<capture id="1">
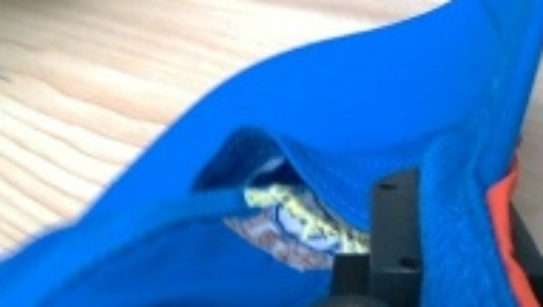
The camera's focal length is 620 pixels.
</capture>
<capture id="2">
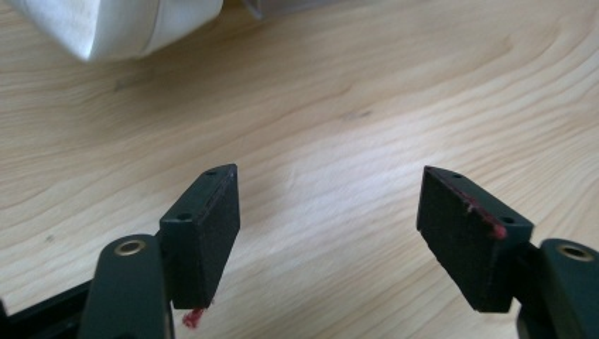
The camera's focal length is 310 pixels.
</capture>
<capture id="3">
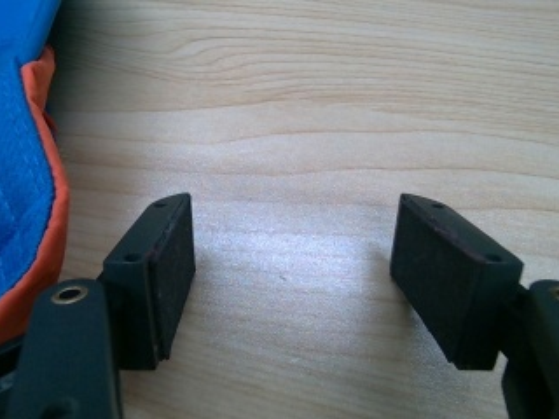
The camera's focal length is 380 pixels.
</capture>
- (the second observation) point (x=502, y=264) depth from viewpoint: 70 millimeters
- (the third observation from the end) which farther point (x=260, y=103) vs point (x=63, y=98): point (x=63, y=98)
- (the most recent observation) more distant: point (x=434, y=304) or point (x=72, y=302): point (x=434, y=304)
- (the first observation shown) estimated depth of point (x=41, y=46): 310 millimeters
